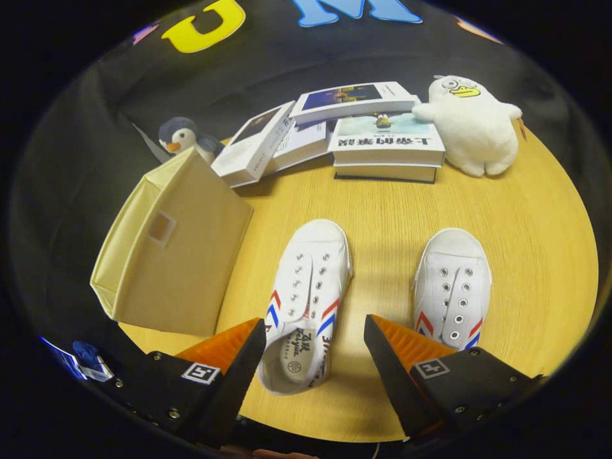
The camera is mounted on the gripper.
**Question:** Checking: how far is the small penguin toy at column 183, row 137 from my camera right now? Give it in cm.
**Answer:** 37.9 centimeters.

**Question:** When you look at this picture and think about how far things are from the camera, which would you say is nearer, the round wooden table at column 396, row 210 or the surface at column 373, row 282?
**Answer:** The surface at column 373, row 282.

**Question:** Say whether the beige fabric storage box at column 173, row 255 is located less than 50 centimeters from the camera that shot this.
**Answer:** Yes.

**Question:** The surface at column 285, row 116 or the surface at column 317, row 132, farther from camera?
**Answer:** The surface at column 285, row 116.

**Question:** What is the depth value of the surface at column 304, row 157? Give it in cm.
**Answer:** 35.2 centimeters.

